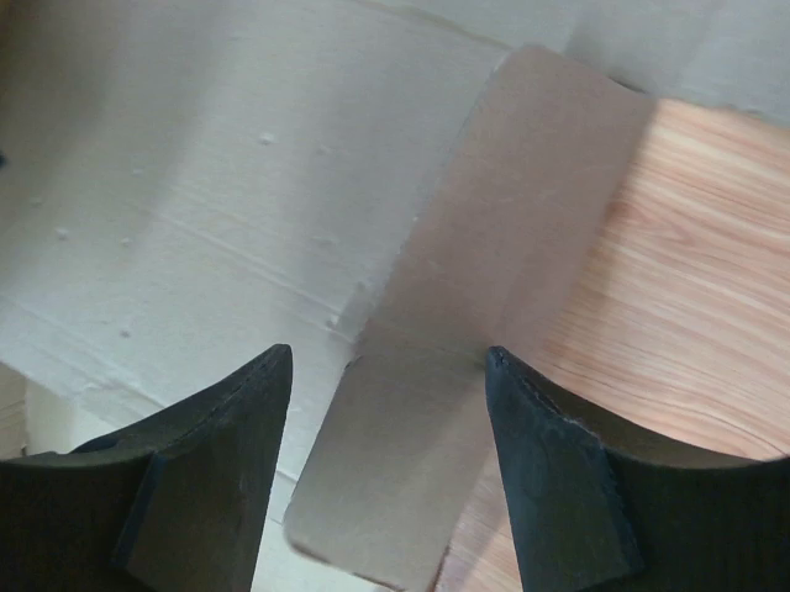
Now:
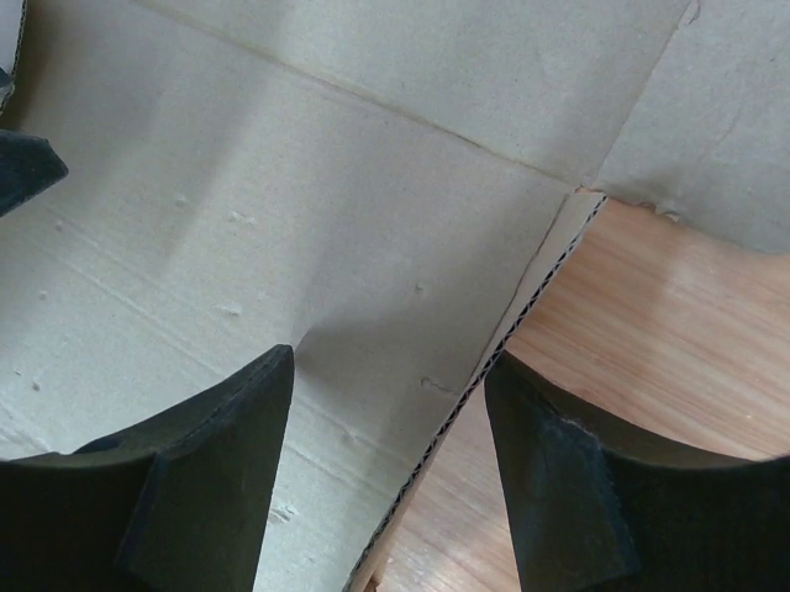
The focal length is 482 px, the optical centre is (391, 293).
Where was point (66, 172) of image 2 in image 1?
moved
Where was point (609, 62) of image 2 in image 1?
out of view
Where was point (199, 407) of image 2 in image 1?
on the gripper
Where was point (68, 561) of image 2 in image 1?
on the gripper
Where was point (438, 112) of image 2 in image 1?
out of view
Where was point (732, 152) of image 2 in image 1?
out of view
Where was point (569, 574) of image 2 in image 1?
on the gripper
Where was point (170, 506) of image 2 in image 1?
on the gripper
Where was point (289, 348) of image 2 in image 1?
on the gripper
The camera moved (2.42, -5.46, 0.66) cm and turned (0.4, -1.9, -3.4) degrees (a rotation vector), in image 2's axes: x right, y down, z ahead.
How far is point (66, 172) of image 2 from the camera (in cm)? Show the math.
Same point in image 1: it moved, so can't triangulate
Depth ≈ 13.8 cm
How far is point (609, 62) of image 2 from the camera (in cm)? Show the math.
Same point in image 1: out of view, so can't triangulate
Depth ≈ 12.7 cm
